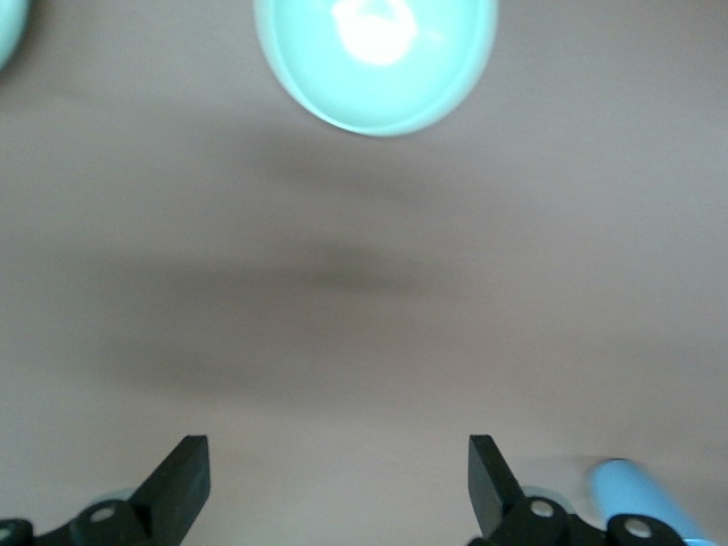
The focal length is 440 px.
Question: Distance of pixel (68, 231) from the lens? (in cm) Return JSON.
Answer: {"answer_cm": 35.5}

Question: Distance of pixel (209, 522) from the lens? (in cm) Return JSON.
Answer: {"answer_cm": 49.9}

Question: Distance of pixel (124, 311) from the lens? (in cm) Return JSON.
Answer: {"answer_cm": 38.6}

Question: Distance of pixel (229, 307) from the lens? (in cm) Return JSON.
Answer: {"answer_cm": 39.0}

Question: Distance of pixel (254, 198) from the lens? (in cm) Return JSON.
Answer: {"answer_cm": 35.2}

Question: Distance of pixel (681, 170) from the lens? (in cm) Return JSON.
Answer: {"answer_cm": 36.0}

